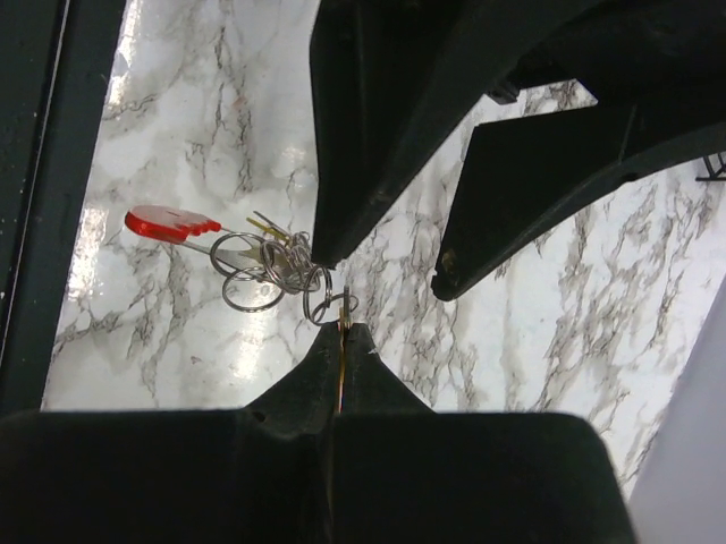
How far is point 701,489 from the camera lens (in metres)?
0.540

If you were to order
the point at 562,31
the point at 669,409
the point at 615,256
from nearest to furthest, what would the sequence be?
the point at 562,31, the point at 615,256, the point at 669,409

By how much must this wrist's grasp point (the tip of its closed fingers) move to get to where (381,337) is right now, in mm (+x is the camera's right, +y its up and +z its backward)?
(21, -42, -290)

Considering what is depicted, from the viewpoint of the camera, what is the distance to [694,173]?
509 millimetres

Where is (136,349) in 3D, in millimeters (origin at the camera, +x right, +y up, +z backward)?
(-194, -64, -374)

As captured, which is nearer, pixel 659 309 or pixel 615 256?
pixel 615 256

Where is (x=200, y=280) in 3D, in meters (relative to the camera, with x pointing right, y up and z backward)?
(-0.141, -0.005, -0.377)

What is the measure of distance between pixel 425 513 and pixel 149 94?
1.249 ft

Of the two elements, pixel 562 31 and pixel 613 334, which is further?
pixel 613 334

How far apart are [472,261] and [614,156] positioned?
6.0 cm

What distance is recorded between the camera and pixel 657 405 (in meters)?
0.581

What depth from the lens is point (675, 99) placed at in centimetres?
13.2

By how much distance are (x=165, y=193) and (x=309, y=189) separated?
4.57 inches

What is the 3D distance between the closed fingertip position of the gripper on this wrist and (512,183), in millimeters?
84

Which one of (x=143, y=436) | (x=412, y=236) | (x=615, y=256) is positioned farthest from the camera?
(x=615, y=256)

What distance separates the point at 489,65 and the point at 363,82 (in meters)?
0.039

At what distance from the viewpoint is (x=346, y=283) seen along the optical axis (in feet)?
1.363

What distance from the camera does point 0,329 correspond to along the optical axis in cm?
34.1

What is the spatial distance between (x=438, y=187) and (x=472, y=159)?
0.779 feet

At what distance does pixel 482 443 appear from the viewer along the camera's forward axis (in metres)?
0.033

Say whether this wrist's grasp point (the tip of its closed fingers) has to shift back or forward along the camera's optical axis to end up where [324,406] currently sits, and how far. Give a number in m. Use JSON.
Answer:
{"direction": "back", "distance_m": 0.067}

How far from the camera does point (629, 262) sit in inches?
20.09

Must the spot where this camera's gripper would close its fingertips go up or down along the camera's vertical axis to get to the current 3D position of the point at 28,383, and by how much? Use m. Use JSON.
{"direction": "down", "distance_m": 0.069}

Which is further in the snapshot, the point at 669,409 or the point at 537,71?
the point at 669,409

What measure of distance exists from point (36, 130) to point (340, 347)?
33.1cm

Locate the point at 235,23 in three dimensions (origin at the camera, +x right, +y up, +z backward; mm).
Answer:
(-101, 194, -341)

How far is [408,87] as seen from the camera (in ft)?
0.397
